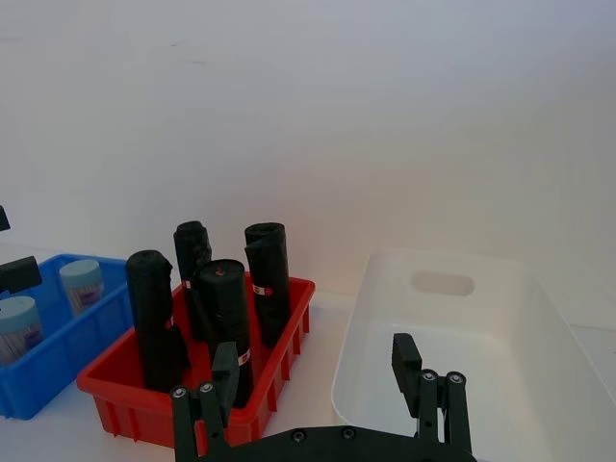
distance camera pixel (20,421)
38.7 centimeters

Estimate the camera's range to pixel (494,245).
51.4 centimeters

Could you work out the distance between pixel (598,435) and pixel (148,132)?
64.6 centimeters

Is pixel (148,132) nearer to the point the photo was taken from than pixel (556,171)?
no

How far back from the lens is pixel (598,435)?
28.0 centimeters

